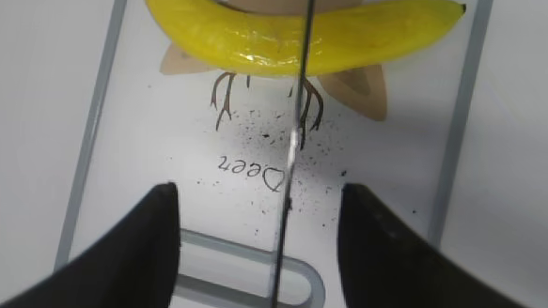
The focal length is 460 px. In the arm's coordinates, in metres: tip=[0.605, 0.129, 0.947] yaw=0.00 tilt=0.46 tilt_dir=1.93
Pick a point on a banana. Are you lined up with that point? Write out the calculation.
Banana: at (373, 34)
Spot straight below the gripper: (299, 167)
Offset right in the image ≈ 0.041 m
Offset up in the image ≈ 0.073 m
Image right, in the arm's axes = (cos(yaw), sin(yaw)) = (cos(0.00), sin(0.00)) = (1.000, 0.000)
Image up, in the arm's axes = (-sin(yaw), cos(yaw)) = (0.000, 1.000)
Move = offset right × image right + offset up × image up = 0.041 × (1.000, 0.000) + 0.073 × (0.000, 1.000) = (0.041, 0.073) m
Target = tip + move = (0.605, 0.129) + (0.041, 0.073) = (0.646, 0.202) m
Distance to move = √(0.041² + 0.073²) = 0.084 m
Lined up (within 0.02 m)? 0.084 ≥ 0.02, so no
